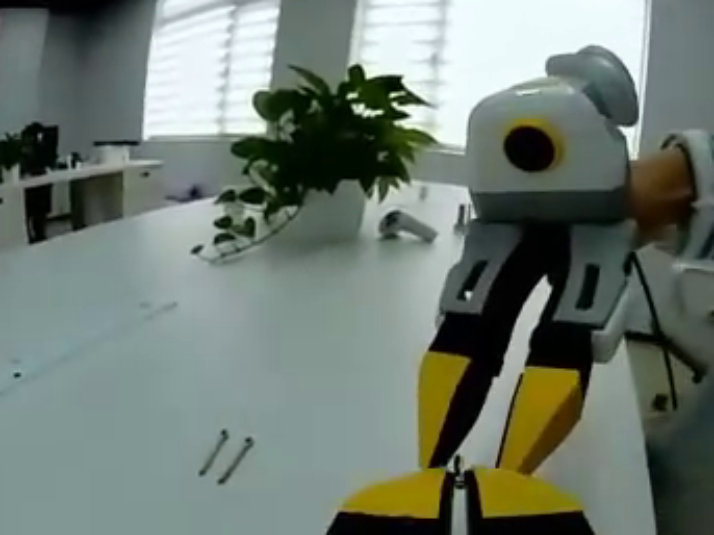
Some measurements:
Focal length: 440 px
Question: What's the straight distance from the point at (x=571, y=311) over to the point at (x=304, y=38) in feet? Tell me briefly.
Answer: Approximately 9.9 ft.

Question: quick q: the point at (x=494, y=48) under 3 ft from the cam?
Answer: no

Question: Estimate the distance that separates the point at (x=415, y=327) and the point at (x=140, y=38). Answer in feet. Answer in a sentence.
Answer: I'd say 14.7 ft.

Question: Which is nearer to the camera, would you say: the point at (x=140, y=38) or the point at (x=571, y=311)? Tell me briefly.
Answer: The point at (x=571, y=311), by the look of it.

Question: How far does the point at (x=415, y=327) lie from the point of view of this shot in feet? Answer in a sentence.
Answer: The point at (x=415, y=327) sits about 1.7 ft away.

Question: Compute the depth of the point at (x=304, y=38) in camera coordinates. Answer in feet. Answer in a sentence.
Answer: It's roughly 8.8 ft from the lens.

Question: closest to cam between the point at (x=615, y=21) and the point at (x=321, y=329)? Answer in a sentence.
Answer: That would be the point at (x=321, y=329).

